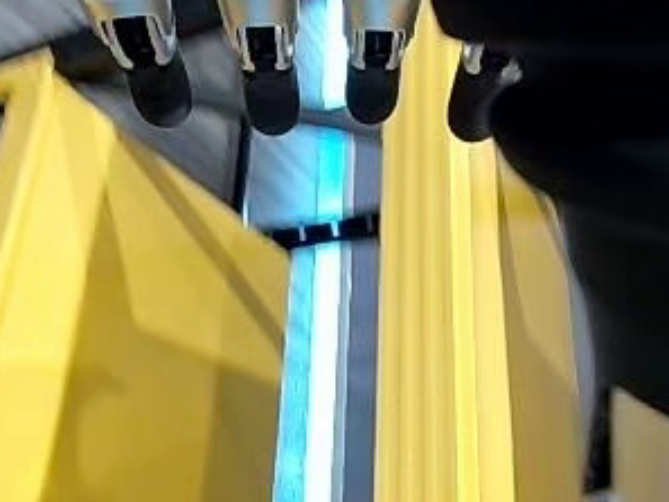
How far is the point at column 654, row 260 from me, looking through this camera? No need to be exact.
Around 6 centimetres.

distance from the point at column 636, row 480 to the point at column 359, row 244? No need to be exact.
Roughly 81 centimetres in a straight line.

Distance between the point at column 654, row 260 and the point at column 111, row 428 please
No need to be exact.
Best guess: 57 centimetres.

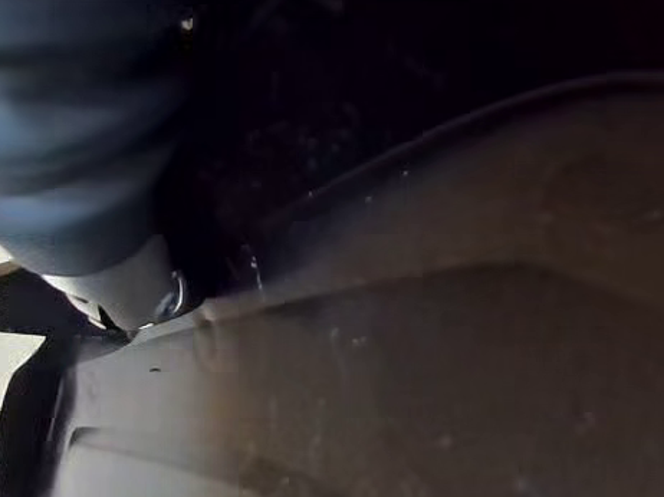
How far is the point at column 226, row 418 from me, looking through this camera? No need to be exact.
Around 13 centimetres.

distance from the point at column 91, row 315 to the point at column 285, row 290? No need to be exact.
Roughly 5 centimetres in a straight line.

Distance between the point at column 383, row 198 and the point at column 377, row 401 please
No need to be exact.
Best guess: 5 centimetres.

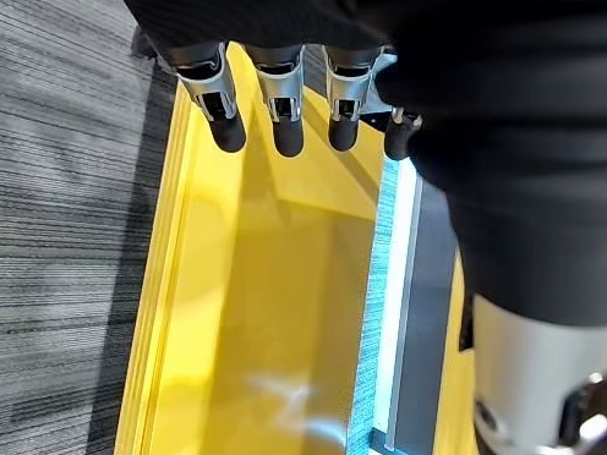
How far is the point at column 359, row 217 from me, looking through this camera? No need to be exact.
Around 68 centimetres.

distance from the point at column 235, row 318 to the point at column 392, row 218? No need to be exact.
Roughly 70 centimetres in a straight line.

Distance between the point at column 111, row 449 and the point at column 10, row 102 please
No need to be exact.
Best guess: 50 centimetres.

